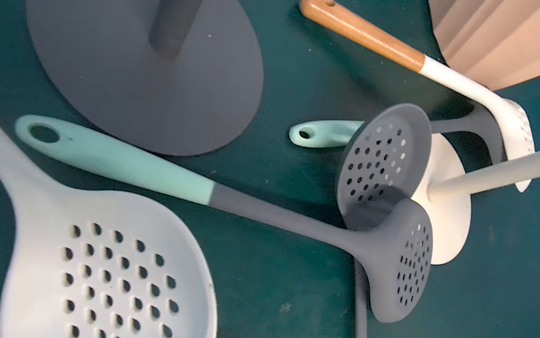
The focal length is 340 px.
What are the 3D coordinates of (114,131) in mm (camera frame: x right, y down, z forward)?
(-88, -18, 220)

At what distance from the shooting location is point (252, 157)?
259mm

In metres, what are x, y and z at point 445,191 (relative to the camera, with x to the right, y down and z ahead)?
(0.175, 0.022, 0.316)

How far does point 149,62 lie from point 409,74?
0.850ft

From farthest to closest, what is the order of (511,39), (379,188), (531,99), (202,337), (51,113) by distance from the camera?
(531,99)
(511,39)
(379,188)
(51,113)
(202,337)

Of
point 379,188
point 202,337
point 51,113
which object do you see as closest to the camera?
point 202,337

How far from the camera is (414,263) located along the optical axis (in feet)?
0.853

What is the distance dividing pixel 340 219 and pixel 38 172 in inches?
7.88

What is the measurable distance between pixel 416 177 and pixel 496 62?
0.571 feet

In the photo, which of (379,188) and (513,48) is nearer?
(379,188)

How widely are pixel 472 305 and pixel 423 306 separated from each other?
0.086m

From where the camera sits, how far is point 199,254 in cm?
16.0

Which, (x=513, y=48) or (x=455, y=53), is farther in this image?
(x=455, y=53)

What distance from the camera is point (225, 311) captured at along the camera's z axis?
0.226 metres

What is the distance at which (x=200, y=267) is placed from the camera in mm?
159

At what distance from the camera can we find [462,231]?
35.2 cm

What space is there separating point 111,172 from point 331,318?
0.183 m

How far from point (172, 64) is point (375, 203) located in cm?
17.4

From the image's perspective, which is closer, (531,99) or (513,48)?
(513,48)

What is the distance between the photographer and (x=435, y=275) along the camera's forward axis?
32.4cm

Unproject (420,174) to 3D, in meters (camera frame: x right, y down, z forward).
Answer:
(0.130, 0.005, 0.278)

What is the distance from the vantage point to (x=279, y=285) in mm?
247

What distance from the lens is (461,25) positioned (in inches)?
14.04
